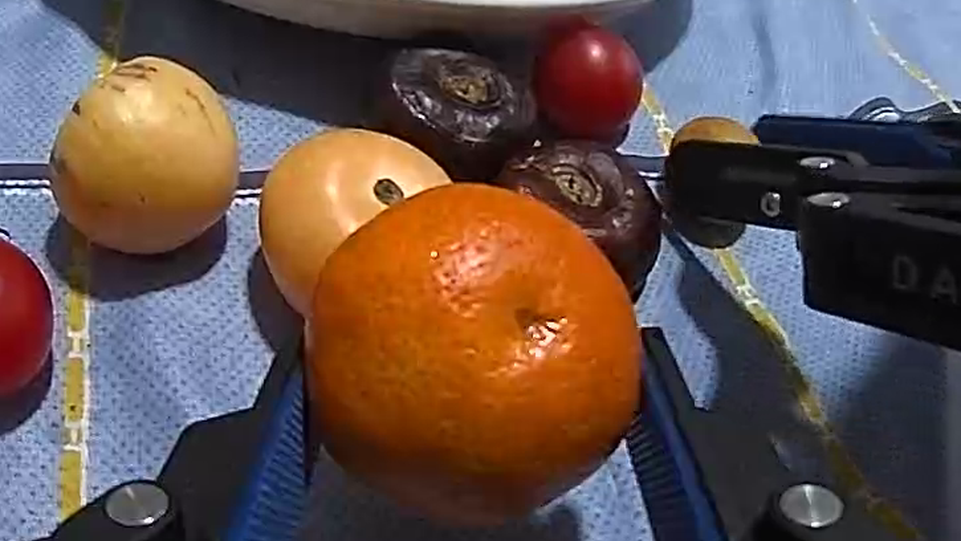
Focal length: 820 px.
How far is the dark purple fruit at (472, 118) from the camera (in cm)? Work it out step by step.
True span: about 3.8 cm
Endpoints: (388, 62), (518, 149)
Span in the image = sqrt((518 - 388)^2 + (149 - 62)^2) = 156 px
Depth = focal length * true span / span in the image = 820 * 3.8 / 156 = 20.0 cm
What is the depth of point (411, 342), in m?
0.097
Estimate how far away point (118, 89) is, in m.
0.148
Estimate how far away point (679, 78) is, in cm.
25.8
